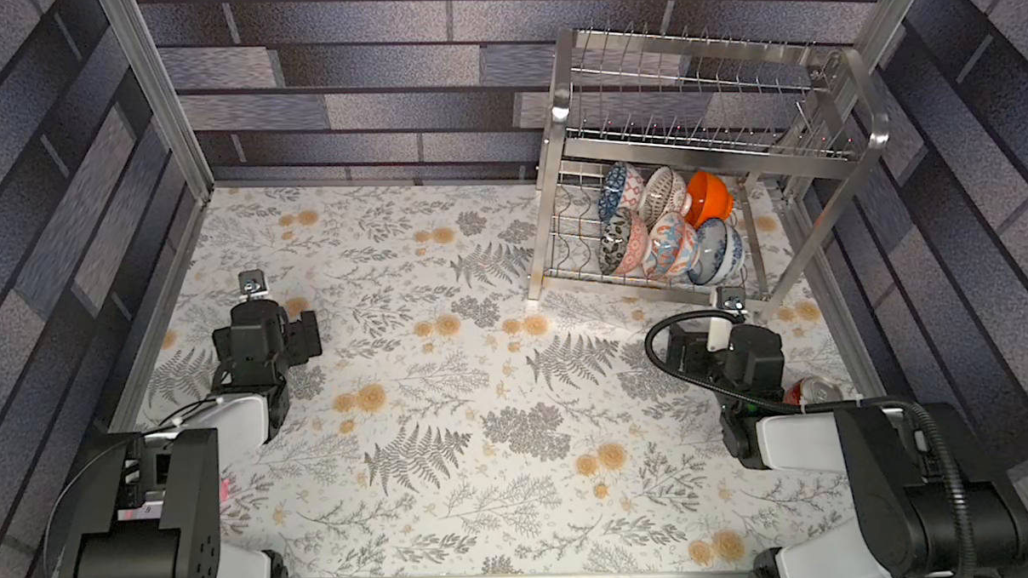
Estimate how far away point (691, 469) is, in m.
0.88
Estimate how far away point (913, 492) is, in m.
0.47
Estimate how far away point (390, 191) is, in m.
1.23
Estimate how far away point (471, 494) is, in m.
0.86
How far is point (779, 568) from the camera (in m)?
0.66
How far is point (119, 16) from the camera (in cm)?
96.1
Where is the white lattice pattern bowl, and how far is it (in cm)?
(657, 191), 115.8 cm
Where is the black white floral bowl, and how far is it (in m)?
(613, 232), 1.094 m
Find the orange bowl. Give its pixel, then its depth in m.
(709, 197), 1.061 m
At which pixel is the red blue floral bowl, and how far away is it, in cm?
(671, 243), 107.6 cm
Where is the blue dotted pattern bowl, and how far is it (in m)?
(615, 180), 1.161 m
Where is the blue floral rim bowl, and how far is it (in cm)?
(715, 254), 106.3 cm
